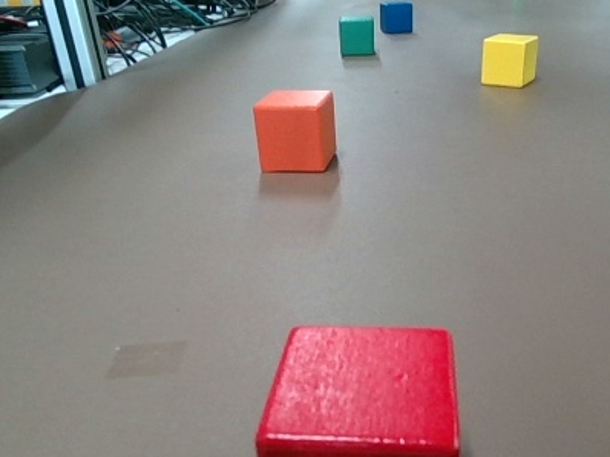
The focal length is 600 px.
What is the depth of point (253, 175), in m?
0.44
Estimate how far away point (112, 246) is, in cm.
34.8
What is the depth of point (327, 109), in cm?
44.2
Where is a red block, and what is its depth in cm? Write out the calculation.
Pixel: (357, 433)
Edges: (258, 450), (459, 450)
Size in the image = 459 - 258 = 201 px
True size ≈ 4.9 cm
Distance from the camera = focal length · true size / size in the image = 600 · 4.9 / 201 = 14.6 cm
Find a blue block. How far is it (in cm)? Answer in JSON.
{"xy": [396, 14], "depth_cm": 106.7}
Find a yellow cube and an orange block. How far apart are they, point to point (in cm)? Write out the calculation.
Yellow cube: at (508, 52), depth ≈ 65.3 cm
Orange block: at (293, 118), depth ≈ 42.4 cm
Offset in the image plane ≈ 24.7 cm
Depth offset = 65.3 - 42.4 = 22.9 cm
Total distance = √(offset in the image plane² + depth offset²) = √(24.7² + 22.9²) = 33.7 cm
